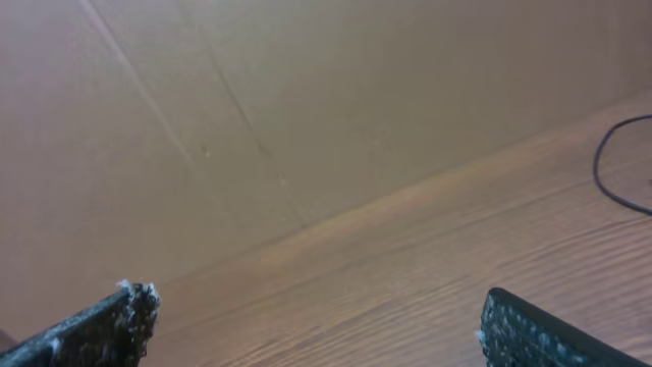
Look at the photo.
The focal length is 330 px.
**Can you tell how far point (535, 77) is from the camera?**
55 centimetres.

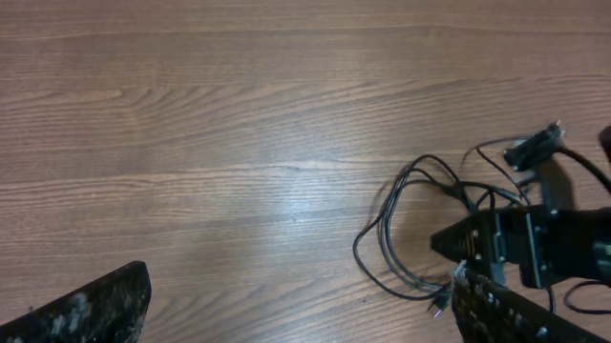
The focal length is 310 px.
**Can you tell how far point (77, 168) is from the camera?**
40 centimetres.

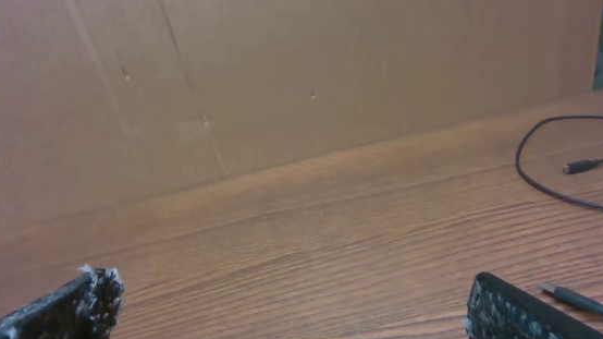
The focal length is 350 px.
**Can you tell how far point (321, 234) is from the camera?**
43 centimetres.

